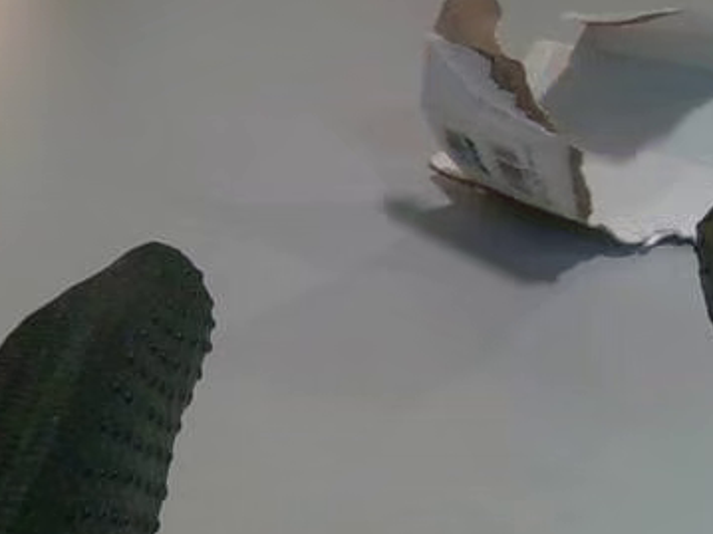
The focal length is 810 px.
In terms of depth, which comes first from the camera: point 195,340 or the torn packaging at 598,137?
Point 195,340

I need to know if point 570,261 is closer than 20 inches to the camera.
Yes

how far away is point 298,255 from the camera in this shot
Around 11.0 inches

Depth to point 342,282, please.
Around 10.5 inches

